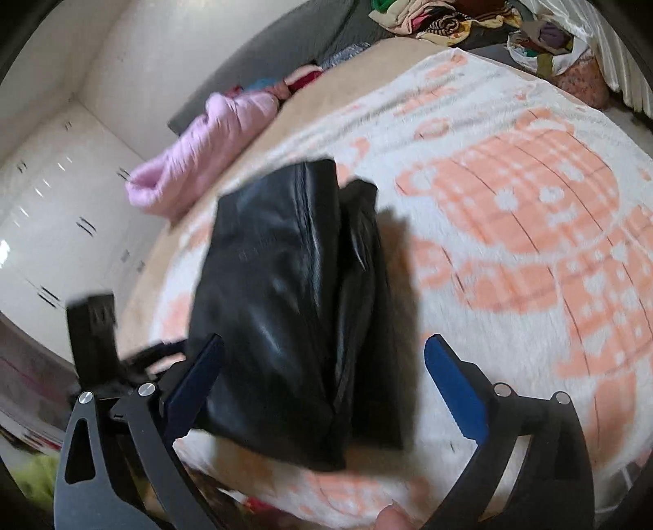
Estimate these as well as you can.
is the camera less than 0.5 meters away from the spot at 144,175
Nope
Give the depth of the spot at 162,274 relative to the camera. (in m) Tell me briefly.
The distance between the lens and the spot at 162,274 is 0.829 meters.
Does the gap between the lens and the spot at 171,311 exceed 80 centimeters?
Nope
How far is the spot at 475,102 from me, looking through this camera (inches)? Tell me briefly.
The spot at 475,102 lies at roughly 11.2 inches from the camera.
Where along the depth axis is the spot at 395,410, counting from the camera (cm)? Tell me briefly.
Seen from the camera, the spot at 395,410 lies at a depth of 15.9 centimeters.
